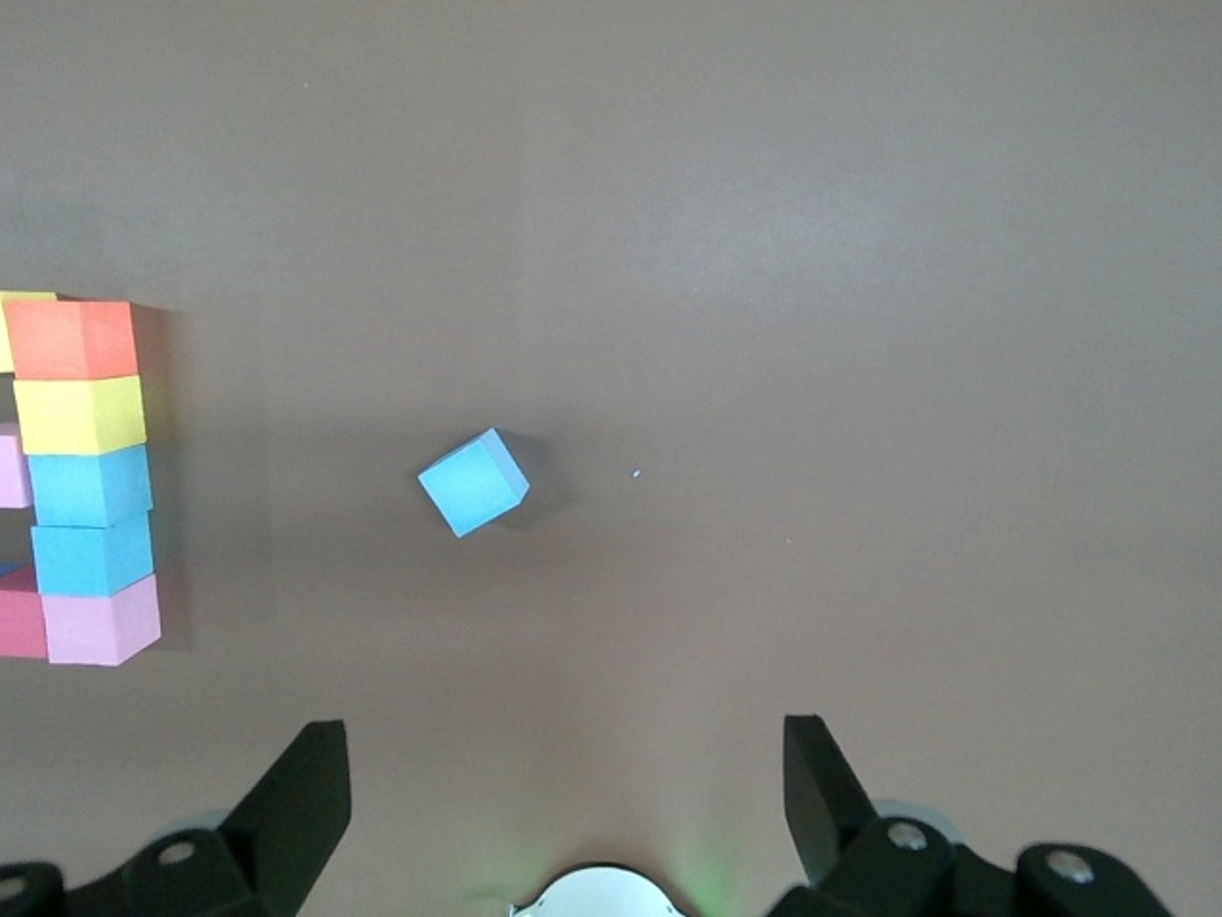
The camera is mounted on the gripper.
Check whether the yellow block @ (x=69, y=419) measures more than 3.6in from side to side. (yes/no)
No.
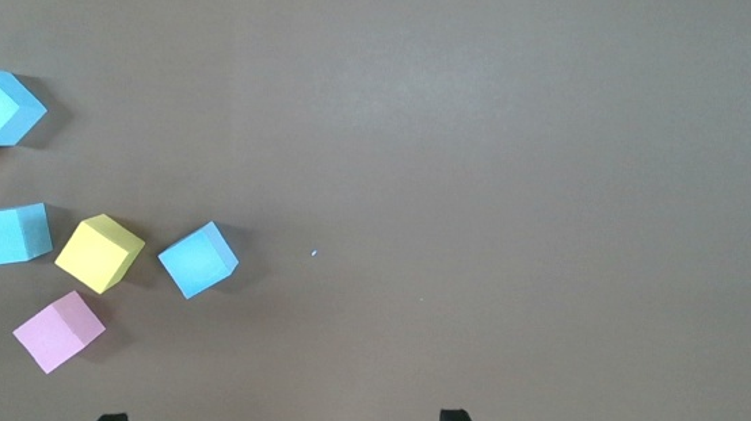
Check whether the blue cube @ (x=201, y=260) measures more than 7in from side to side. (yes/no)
No.
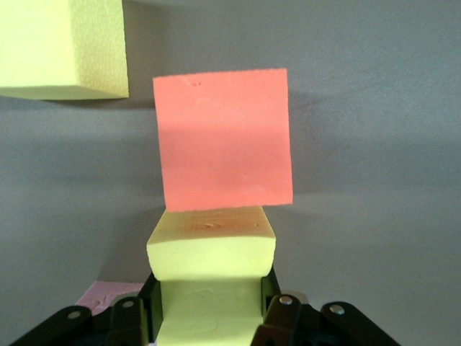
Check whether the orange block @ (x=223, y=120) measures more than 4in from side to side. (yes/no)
No.
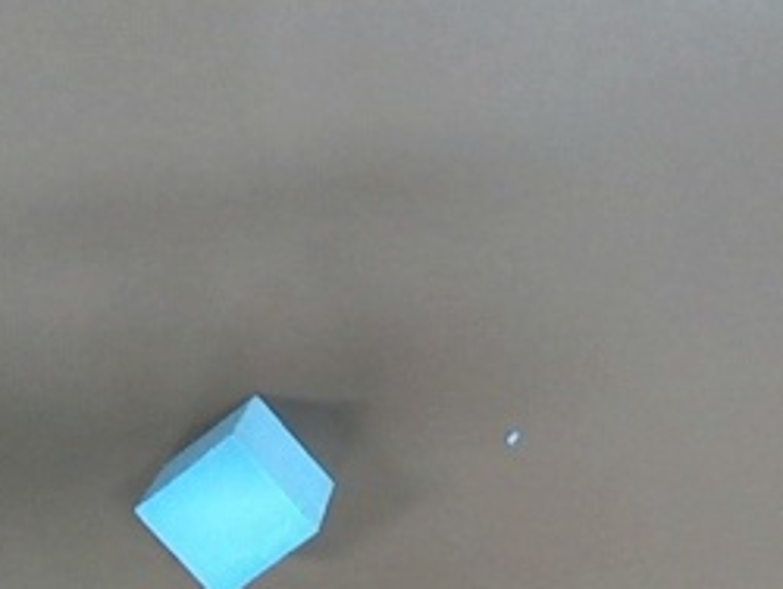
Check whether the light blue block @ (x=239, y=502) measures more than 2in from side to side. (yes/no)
Yes.
